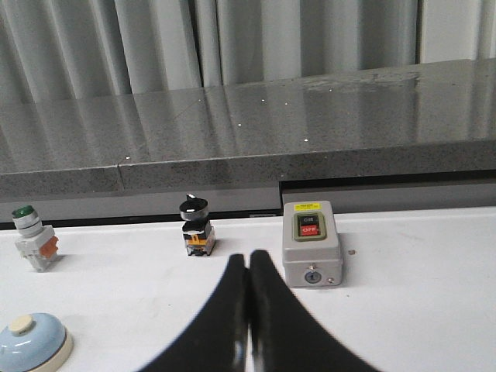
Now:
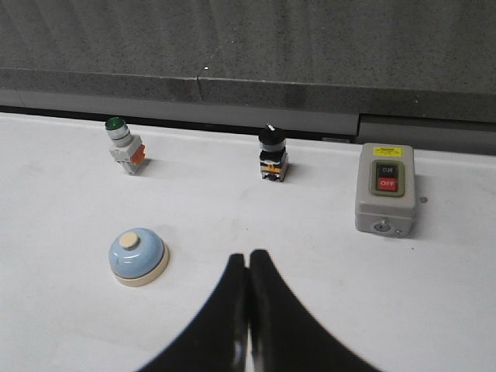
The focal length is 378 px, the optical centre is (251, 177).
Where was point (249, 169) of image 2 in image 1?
[174, 250]
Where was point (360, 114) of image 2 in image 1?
[280, 183]
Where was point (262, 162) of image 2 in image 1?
[185, 234]
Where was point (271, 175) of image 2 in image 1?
[197, 250]
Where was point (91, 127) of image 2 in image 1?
[3, 235]
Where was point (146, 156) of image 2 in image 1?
[59, 252]
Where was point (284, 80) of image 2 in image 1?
[204, 158]
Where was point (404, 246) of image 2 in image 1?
[339, 294]
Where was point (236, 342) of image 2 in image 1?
on the gripper
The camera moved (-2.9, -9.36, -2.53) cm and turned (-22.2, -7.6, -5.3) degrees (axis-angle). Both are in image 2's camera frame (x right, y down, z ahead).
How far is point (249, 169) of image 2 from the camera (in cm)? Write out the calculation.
Same point in image 1: (174, 250)
Lens distortion: small
Corrected for the turn = (174, 250) rotated by (22.2, 7.6, 5.3) degrees = (226, 97)
Shift in y = 97 - 169 = -72 px
Pixels from centre = 97 - 177 = -80 px
Depth = (focal length * move down - pixels from centre * move ahead) / shift = (378 * (-9.36) - (-80) * (-2.53)) / (-72) = (-3538.08 - 202.4) / (-72) = -3740.48 / (-72) = 52.0 cm
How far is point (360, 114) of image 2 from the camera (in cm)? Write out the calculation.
Same point in image 1: (280, 183)
Lens distortion: small
Corrected for the turn = (280, 183) rotated by (22.2, 7.6, 5.3) degrees = (342, 34)
Shift in y = 34 - 114 = -80 px
Pixels from centre = 34 - 177 = -143 px
Depth = (focal length * move down - pixels from centre * move ahead) / shift = (378 * (-9.36) - (-143) * (-2.53)) / (-80) = (-3538.08 - 361.79) / (-80) = -3899.87 / (-80) = 48.7 cm
